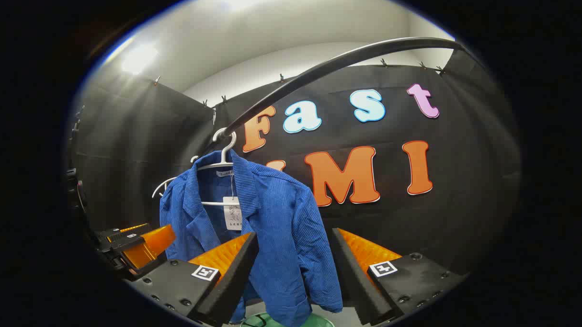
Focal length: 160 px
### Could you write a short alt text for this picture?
A blue jacket on a white hanger in front of a black backdrop with colourful letters, with gripper jaws in the foreground.

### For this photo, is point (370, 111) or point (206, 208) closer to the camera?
point (206, 208)

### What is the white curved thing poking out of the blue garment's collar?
a clothes hanger

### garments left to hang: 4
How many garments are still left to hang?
4 garments

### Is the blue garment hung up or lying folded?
hung up

